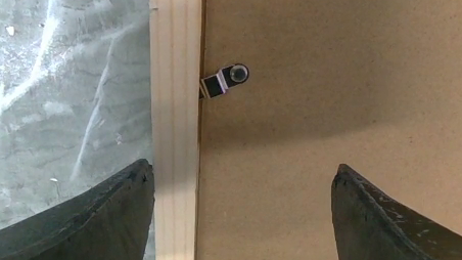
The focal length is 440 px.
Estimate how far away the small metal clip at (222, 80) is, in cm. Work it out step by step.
Physical size: about 1.9 cm
Endpoints: (199, 93), (248, 67)
Apparent size = sqrt((248 - 199)^2 + (93 - 67)^2) = 55 px
Depth = focal length * physical size / apparent size = 440 * 1.9 / 55 = 15.2 cm
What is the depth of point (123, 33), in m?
0.144
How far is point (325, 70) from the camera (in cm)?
16.2
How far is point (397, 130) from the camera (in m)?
0.180
